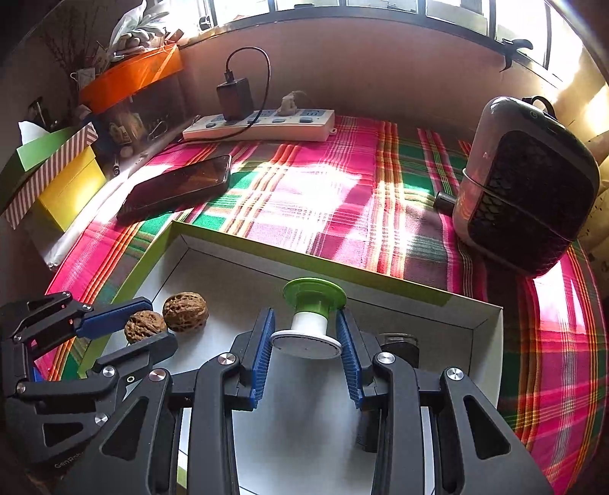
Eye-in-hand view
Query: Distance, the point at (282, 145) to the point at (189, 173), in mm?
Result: Just about 126 mm.
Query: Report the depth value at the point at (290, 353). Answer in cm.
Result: 10.7 cm from the camera.
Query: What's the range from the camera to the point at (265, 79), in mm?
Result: Close to 370 mm.
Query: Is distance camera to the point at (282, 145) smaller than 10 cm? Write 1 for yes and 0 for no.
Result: 0
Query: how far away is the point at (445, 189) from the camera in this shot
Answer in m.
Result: I'd estimate 0.218 m.
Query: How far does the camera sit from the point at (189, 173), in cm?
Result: That's 25.4 cm.
